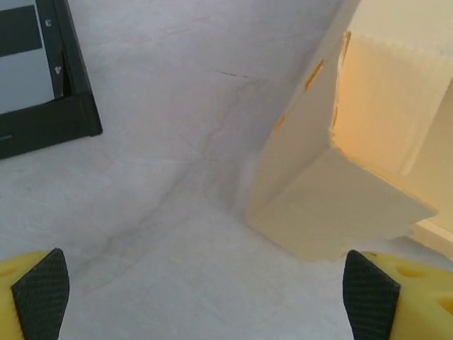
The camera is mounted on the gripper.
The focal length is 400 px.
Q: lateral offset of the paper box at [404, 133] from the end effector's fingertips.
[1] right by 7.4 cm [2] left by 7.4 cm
1
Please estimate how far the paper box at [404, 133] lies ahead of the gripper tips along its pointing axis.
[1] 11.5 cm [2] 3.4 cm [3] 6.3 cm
3
